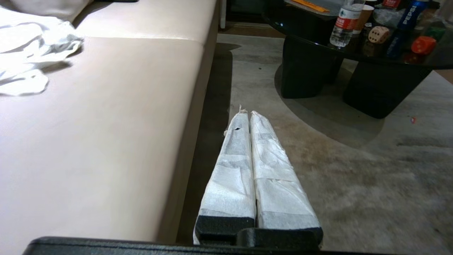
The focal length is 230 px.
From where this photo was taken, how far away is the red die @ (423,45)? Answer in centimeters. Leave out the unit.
78.6
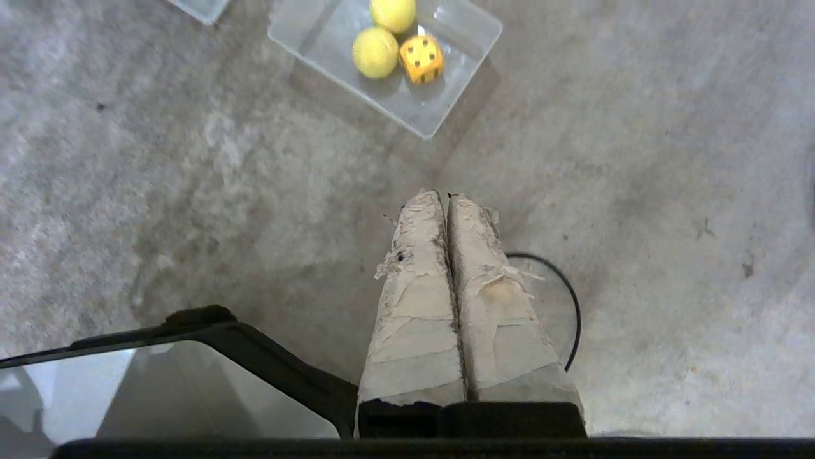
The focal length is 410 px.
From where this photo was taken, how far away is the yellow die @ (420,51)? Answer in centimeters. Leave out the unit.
55.6
